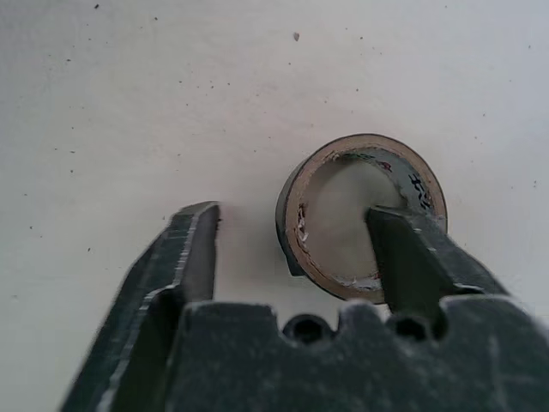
| scale pixel | can't see any scale |
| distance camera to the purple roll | not in view |
